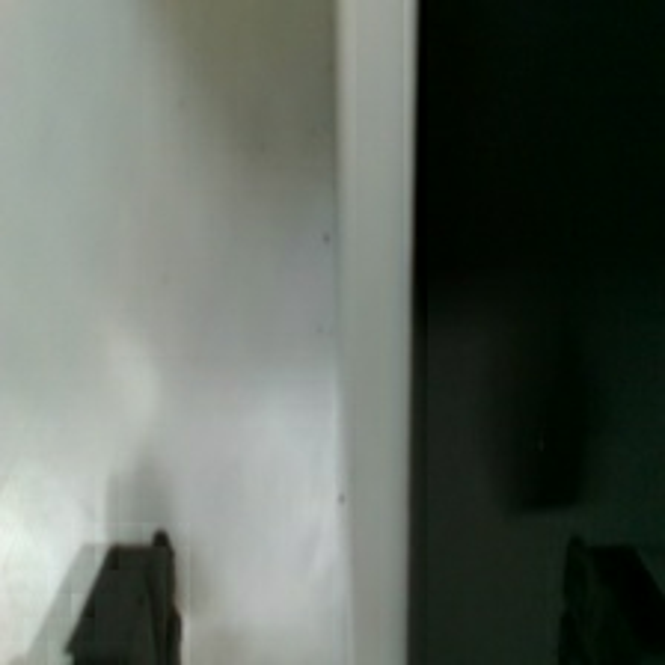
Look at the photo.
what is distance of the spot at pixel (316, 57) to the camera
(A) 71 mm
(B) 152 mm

A

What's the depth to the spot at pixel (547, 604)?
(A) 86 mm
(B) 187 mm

A

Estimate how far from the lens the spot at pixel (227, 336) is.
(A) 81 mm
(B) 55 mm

A

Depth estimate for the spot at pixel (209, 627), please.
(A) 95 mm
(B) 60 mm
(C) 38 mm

A

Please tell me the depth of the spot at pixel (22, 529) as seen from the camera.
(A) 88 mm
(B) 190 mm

A

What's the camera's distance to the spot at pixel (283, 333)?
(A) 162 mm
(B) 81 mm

B

